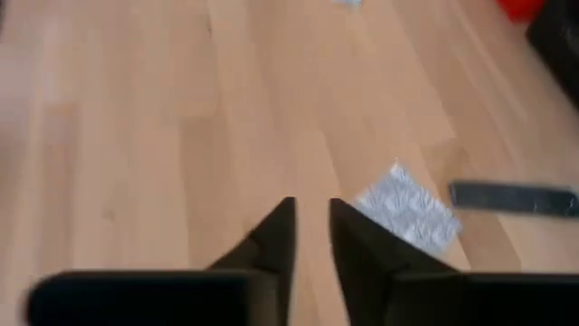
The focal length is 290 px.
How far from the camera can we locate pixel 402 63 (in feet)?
1.128

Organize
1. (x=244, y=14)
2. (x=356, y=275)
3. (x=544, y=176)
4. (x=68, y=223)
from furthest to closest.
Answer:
(x=244, y=14) > (x=544, y=176) > (x=68, y=223) > (x=356, y=275)

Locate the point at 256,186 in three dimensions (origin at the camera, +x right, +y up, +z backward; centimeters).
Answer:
(-2.9, -2.4, -27.2)

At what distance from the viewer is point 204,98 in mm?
307

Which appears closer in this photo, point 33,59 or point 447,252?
point 447,252

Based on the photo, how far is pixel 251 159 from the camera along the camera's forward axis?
11.11 inches

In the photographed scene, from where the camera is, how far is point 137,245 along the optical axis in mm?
244

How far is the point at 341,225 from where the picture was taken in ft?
0.279

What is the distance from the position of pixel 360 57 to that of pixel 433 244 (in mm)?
218

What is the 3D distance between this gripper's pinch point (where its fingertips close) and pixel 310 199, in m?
0.162

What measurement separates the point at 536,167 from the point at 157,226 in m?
0.372

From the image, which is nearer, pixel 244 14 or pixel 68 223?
pixel 68 223

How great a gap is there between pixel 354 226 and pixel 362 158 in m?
0.218

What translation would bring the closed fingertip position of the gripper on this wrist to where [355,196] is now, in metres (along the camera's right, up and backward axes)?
(0.052, -0.014, -0.165)

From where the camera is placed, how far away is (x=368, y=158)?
0.291 meters

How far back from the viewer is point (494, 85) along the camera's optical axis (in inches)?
13.38

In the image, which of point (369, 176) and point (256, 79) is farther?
point (256, 79)

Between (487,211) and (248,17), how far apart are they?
335 millimetres

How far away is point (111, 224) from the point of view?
250 mm

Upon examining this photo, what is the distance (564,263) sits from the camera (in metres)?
0.261

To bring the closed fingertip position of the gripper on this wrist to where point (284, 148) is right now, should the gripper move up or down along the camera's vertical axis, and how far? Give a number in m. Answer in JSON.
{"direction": "up", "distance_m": 0.031}

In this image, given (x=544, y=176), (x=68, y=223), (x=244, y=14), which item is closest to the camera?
(x=68, y=223)

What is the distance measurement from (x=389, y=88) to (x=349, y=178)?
12.2 cm

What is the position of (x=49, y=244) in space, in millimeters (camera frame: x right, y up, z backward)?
(-197, -69, -240)

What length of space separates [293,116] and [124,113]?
0.170 m

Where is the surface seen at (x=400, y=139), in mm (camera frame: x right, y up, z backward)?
(116, 22, -302)

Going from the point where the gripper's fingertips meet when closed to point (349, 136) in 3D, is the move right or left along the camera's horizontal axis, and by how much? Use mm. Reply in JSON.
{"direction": "right", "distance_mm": 52}
